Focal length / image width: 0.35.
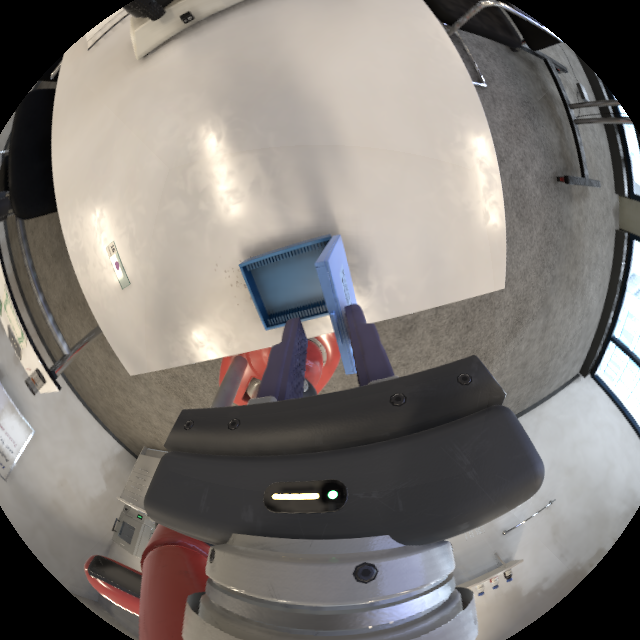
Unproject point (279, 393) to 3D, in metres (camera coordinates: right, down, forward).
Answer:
(-0.017, 0.031, 0.090)

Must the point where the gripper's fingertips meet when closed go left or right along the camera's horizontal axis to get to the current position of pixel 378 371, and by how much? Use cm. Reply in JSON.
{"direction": "right", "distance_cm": 1.9}

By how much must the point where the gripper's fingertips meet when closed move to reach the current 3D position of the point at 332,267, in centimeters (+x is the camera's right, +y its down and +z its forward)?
(0.4, -3.4, -2.1)

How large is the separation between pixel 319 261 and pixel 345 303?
0.045 metres

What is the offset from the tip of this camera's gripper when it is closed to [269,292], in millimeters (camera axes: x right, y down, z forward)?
(-65, -36, 112)

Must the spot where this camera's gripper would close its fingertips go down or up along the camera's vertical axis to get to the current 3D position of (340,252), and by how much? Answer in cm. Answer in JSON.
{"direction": "up", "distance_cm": 6.0}

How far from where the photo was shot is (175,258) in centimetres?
24.2

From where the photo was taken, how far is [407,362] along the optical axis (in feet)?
4.139

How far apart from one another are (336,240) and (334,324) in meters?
0.082

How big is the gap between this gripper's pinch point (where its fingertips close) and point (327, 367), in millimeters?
555

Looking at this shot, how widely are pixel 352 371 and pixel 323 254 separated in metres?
0.086

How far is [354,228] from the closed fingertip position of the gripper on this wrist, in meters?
0.135

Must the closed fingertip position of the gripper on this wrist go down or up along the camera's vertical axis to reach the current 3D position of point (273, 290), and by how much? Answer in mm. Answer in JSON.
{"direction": "up", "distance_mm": 38}

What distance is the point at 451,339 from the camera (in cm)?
118.9

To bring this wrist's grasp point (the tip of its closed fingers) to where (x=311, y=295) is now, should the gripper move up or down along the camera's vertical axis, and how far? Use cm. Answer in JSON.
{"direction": "up", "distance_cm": 3.2}

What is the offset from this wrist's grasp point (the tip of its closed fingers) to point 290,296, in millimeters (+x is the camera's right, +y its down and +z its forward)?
(-39, -31, 115)

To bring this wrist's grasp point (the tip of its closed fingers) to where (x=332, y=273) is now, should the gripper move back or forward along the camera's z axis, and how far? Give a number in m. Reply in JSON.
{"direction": "back", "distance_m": 0.024}

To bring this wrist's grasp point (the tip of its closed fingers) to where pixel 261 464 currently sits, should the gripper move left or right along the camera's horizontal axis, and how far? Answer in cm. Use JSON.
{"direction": "left", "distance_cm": 1.9}

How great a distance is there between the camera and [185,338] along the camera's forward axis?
30.0 centimetres

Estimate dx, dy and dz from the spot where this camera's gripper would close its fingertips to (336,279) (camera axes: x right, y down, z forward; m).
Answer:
(0.007, -0.028, -0.014)
